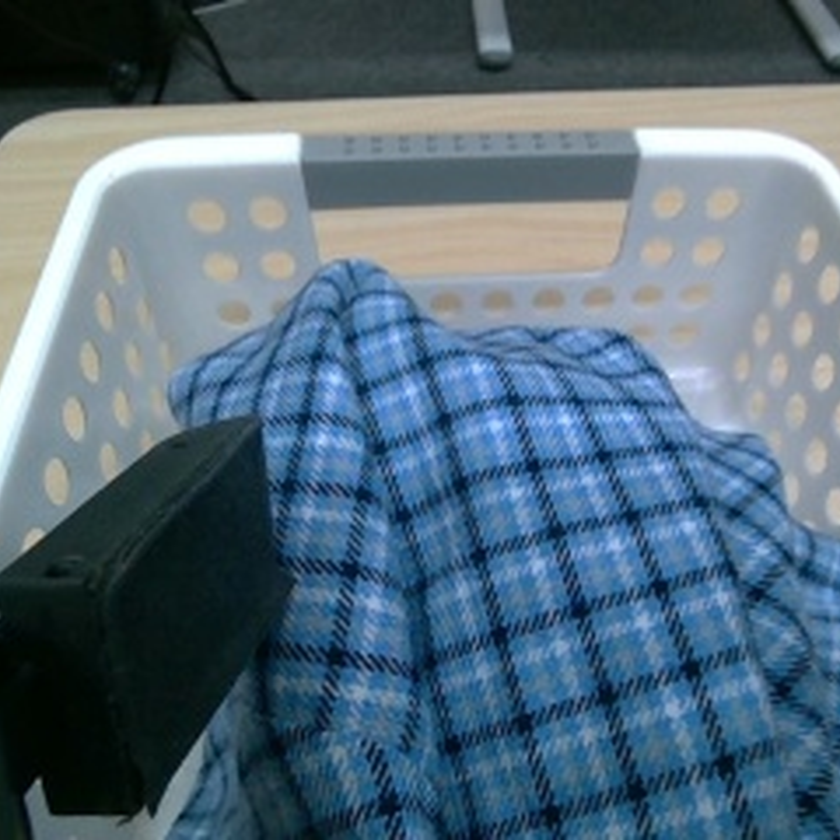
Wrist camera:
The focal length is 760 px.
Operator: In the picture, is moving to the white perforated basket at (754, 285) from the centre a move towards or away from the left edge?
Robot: Away from
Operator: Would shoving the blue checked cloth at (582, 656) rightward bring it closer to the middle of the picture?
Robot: No
